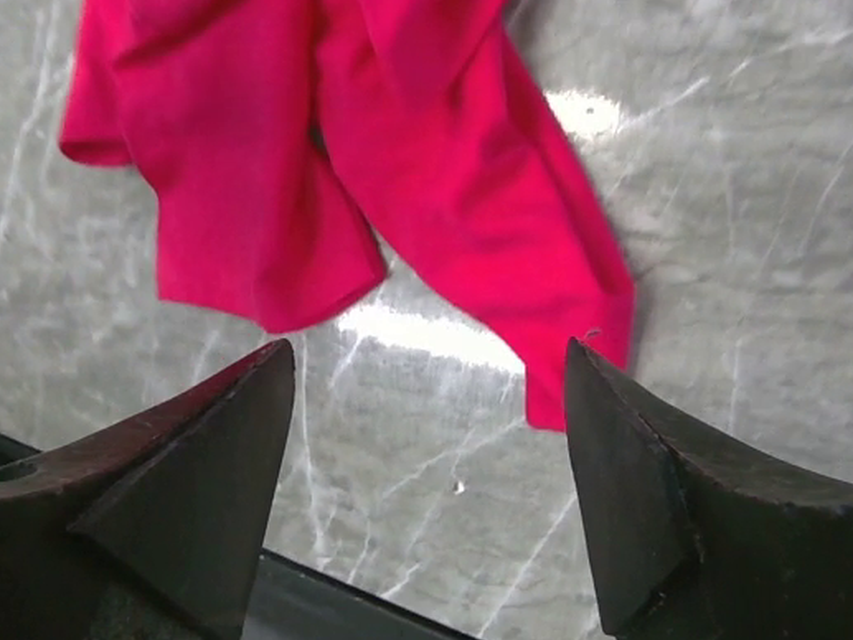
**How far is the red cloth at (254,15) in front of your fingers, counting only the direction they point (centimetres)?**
19 cm

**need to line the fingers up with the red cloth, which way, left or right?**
left

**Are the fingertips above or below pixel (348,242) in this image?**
below

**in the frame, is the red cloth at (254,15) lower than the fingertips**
no

